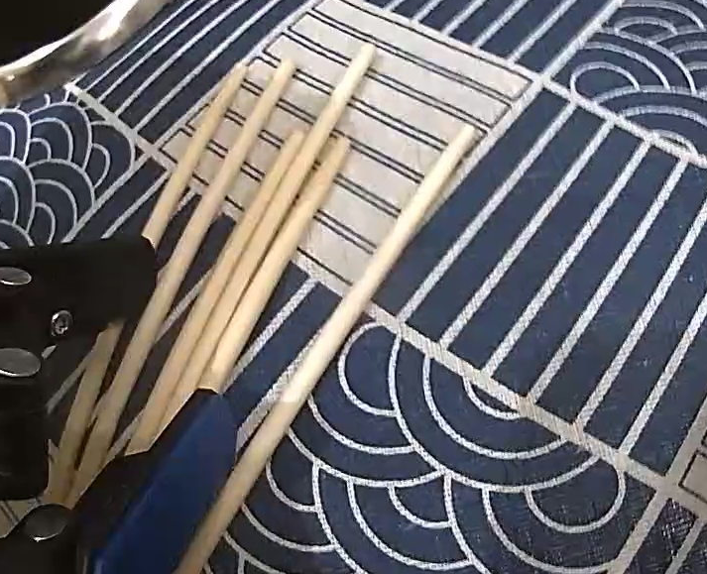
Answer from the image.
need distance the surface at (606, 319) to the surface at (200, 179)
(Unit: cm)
10.5cm.

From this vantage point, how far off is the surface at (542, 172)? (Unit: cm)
13.7cm.

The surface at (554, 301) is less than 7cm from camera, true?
No.

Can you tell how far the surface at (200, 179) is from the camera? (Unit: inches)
6.1in.

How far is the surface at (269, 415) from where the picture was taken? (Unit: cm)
12.5cm.

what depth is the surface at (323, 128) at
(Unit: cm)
15.3cm.

